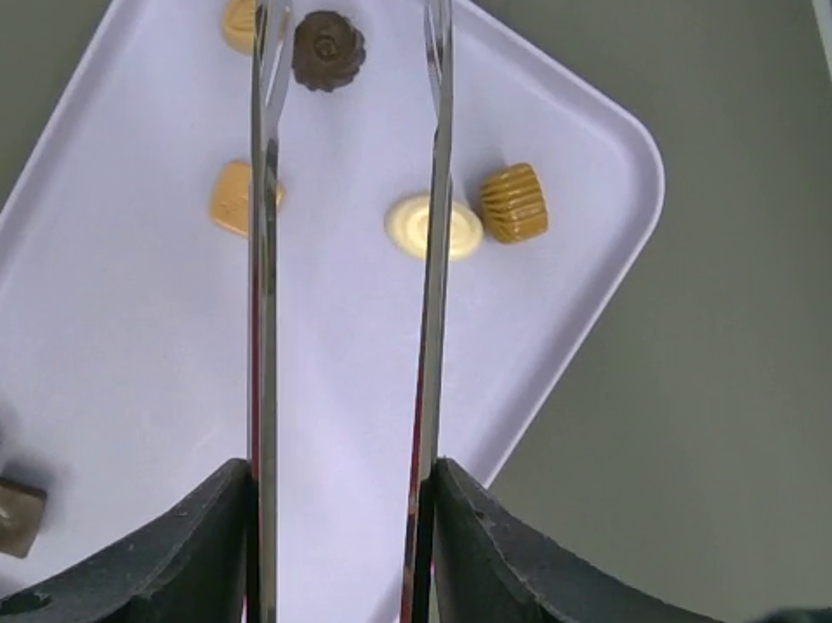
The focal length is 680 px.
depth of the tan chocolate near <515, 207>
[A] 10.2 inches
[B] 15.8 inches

[A]

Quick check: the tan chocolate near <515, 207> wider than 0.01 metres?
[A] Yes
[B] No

[A]

